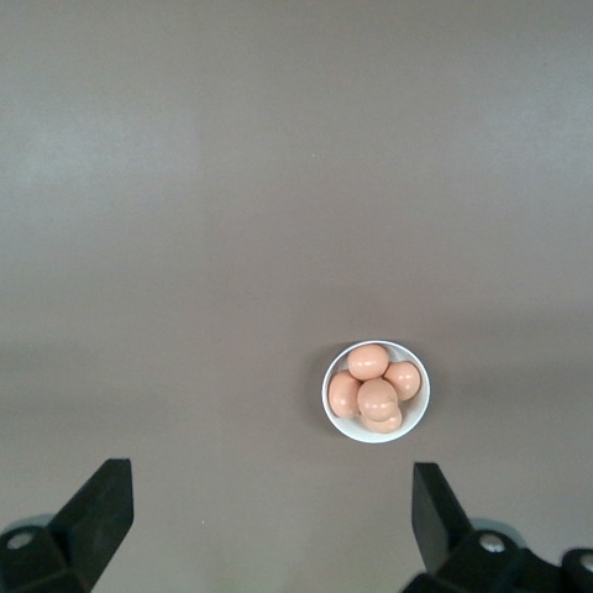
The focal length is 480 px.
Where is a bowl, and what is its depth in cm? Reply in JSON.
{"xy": [413, 408], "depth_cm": 54.2}
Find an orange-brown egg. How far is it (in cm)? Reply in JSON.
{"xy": [342, 394], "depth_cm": 52.4}
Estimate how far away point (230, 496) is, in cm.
59.9
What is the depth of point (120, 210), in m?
0.540
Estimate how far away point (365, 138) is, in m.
0.527
